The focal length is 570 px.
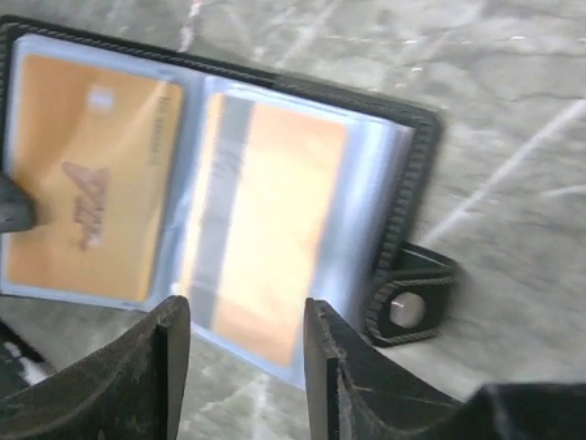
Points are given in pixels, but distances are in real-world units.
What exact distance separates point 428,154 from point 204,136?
0.256 ft

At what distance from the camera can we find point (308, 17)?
19.4cm

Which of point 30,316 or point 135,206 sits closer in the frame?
point 135,206

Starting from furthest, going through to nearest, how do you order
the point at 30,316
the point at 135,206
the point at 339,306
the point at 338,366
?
the point at 30,316
the point at 135,206
the point at 339,306
the point at 338,366

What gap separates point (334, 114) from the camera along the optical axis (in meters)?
0.18

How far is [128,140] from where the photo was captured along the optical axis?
0.20 meters

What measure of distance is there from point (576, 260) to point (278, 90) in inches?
4.12

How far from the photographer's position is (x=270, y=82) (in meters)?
0.19

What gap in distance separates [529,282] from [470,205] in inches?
1.11

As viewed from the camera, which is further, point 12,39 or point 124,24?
point 124,24

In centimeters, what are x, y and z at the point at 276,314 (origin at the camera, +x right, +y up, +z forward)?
(-0.6, -3.3, 19.7)

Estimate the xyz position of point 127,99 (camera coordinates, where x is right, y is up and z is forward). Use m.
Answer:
(-0.057, 0.041, 0.193)

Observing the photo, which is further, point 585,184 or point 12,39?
point 12,39

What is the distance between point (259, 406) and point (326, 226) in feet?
0.26

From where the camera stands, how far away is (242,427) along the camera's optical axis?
0.724ft

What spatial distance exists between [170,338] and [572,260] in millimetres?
115

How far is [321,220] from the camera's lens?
18.6 cm

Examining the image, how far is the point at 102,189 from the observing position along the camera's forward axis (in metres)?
0.20

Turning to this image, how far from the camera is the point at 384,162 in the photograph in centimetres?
17.6

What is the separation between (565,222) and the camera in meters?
0.16

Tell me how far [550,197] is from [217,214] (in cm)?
10.8

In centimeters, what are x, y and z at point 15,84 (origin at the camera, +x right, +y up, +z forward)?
(-9.5, 4.6, 19.0)

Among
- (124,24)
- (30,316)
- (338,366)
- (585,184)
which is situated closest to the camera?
(338,366)
